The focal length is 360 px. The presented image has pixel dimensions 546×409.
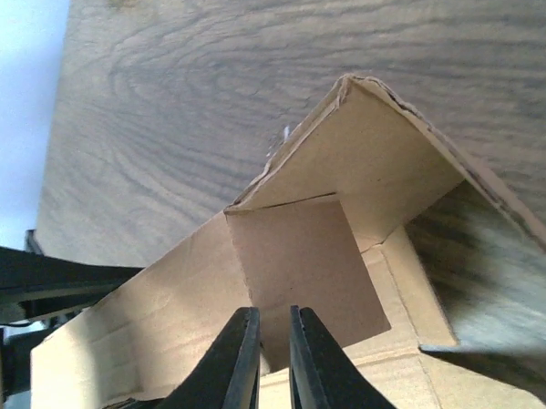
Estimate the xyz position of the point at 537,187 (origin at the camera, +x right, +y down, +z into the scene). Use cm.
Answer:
(9.7, -0.6, 13.0)

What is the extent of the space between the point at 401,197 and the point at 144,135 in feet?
0.908

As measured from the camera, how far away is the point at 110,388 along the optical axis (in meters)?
0.156

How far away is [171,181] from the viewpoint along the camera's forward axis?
0.301 metres

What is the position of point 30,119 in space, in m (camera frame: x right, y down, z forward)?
(-0.403, -0.141, 0.578)

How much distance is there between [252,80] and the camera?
23.9 cm

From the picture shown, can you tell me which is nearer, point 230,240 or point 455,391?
point 230,240

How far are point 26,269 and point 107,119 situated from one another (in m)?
0.312

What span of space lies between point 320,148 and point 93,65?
0.458 meters

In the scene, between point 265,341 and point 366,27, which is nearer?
point 265,341

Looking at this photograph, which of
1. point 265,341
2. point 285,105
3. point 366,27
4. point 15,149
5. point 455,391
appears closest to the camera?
point 265,341

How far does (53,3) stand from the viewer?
21.72 inches

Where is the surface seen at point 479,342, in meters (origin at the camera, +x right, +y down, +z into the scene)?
(0.081, 0.055, 0.141)

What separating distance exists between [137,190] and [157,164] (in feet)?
0.142

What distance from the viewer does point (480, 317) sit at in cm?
14.1

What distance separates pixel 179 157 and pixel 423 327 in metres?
0.223

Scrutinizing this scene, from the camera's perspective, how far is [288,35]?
0.218m

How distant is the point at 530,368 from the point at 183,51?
30.6 cm

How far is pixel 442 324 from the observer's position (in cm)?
14.7

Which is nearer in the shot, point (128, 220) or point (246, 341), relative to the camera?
point (246, 341)

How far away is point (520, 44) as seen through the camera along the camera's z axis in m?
0.136

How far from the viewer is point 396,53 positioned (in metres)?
0.170

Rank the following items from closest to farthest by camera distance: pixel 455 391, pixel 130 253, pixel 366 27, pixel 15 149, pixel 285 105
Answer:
pixel 455 391 → pixel 366 27 → pixel 285 105 → pixel 130 253 → pixel 15 149
